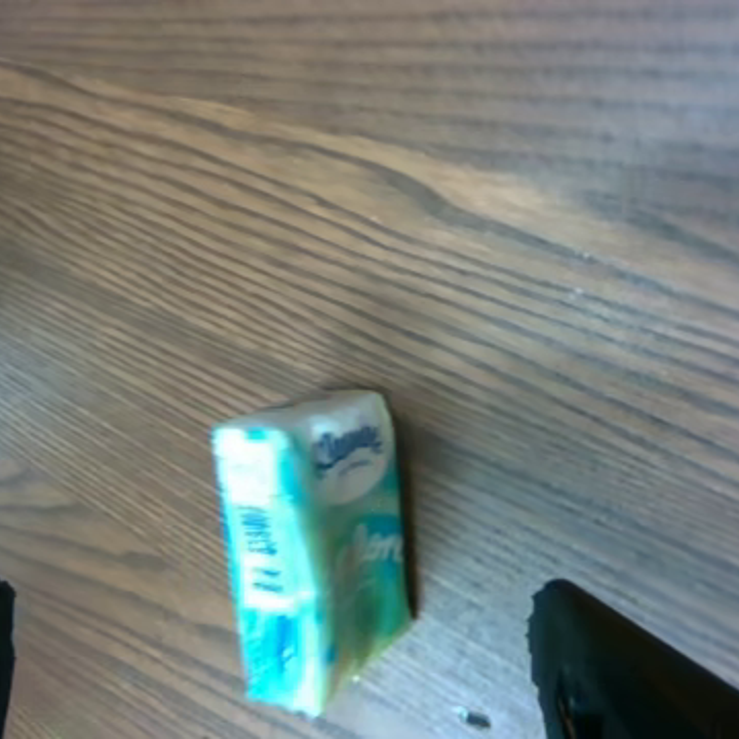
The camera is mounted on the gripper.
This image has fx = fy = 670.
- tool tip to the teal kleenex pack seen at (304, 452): 70 mm.
